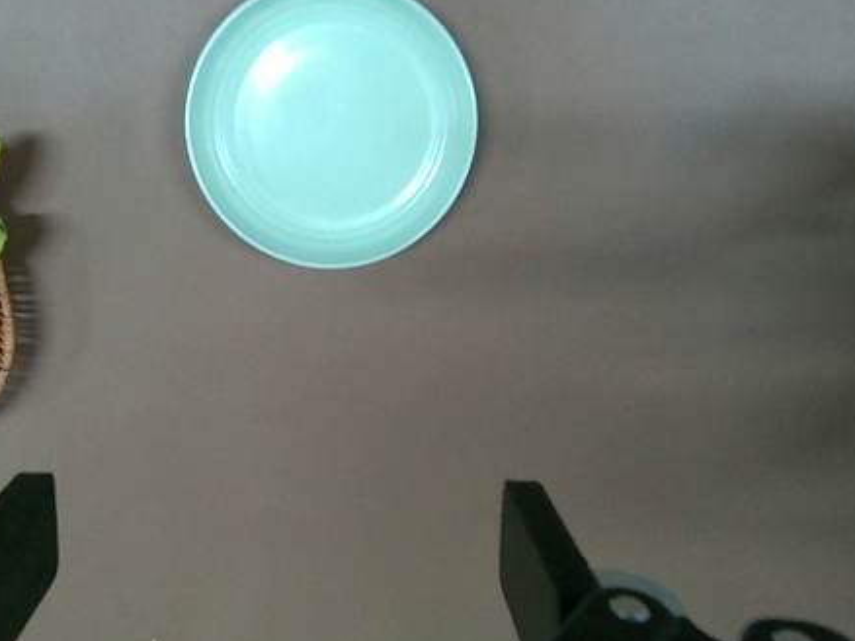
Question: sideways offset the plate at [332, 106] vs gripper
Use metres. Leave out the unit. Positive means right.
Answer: +0.013

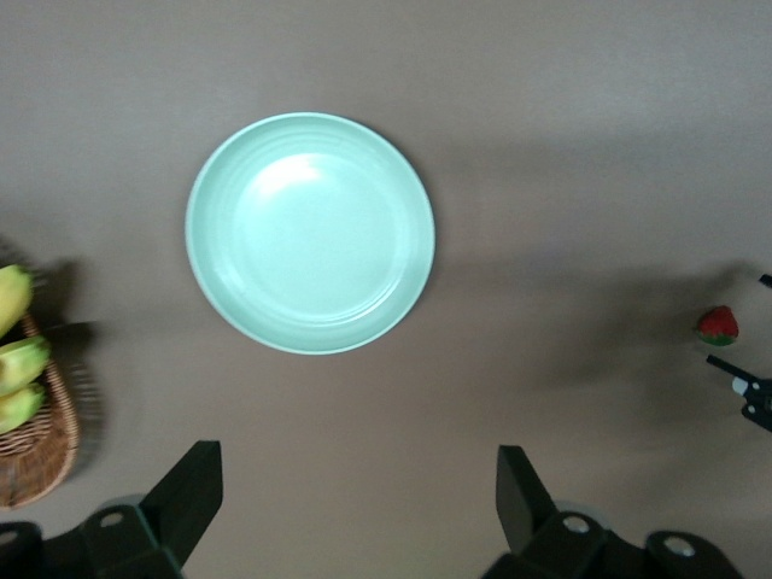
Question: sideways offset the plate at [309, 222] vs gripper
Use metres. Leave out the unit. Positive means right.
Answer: -0.057

